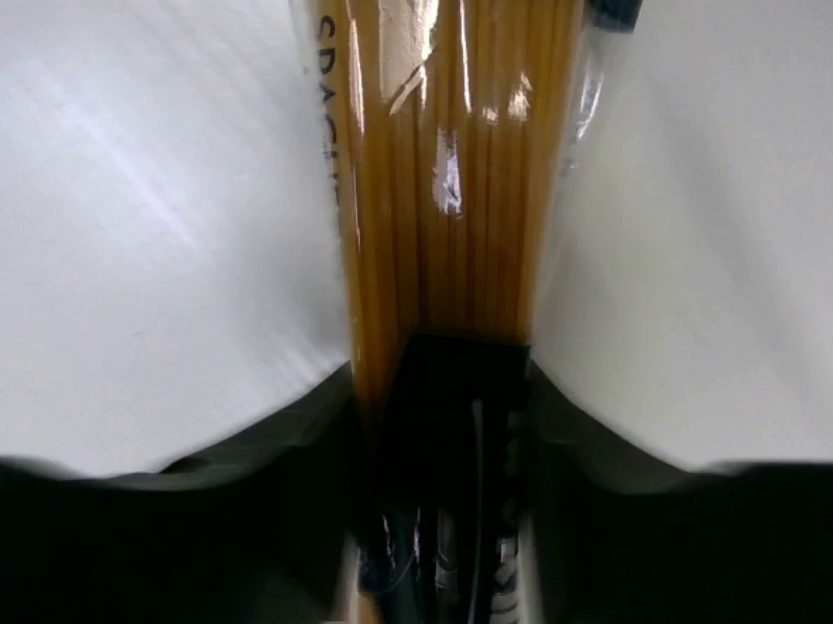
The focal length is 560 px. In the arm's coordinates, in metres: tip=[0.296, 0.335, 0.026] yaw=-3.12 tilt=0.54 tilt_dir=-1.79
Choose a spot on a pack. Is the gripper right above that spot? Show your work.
Pack: pixel (445, 171)
Where the gripper would land: (442, 365)
Offset right in the image ≈ -0.002 m
Offset up in the image ≈ 0.056 m
Image right, in the arm's axes = (cos(yaw), sin(yaw)) = (cos(-3.12), sin(-3.12)) = (-1.000, -0.022)
Image up, in the arm's axes = (-sin(yaw), cos(yaw)) = (0.022, -1.000)
Move = offset right · image right + offset up · image up = -0.002 · (-1.000, -0.022) + 0.056 · (0.022, -1.000) = (0.003, -0.056) m
Goal = tip + move = (0.296, 0.335) + (0.003, -0.056) = (0.299, 0.279) m
Length of the move = √(0.003² + (-0.056)²) = 0.056 m
Lined up (within 0.02 m)? 0.056 ≥ 0.02, so no
